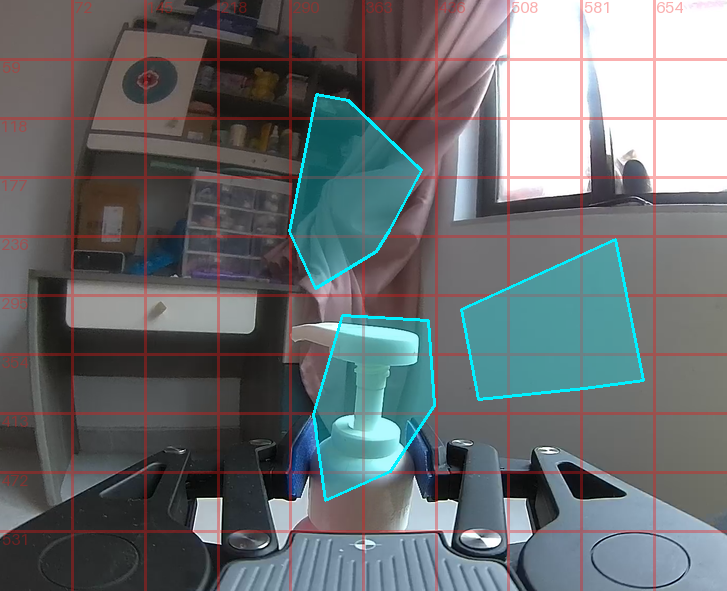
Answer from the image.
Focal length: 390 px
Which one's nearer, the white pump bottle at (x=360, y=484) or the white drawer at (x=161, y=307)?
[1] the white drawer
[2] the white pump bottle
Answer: [2]
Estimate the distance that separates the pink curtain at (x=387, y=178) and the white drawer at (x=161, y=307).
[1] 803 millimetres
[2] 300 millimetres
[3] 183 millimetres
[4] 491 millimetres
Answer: [1]
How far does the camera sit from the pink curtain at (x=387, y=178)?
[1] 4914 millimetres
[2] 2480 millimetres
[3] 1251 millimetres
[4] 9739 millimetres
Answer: [3]
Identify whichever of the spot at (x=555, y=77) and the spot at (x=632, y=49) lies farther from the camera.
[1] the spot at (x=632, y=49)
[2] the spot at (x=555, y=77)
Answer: [2]
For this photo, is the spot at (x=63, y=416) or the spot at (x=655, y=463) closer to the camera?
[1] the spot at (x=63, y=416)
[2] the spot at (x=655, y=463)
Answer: [2]
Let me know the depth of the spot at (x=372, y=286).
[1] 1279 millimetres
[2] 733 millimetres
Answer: [1]
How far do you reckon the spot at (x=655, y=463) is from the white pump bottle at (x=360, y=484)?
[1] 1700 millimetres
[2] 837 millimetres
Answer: [2]
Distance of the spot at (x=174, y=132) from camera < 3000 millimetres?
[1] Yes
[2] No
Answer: [1]
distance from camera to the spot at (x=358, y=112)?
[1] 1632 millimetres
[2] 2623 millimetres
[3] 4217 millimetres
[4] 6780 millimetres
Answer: [1]
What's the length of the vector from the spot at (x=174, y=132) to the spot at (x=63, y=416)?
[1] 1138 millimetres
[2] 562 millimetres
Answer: [1]
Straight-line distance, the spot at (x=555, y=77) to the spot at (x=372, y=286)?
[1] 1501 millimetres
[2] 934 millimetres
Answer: [2]
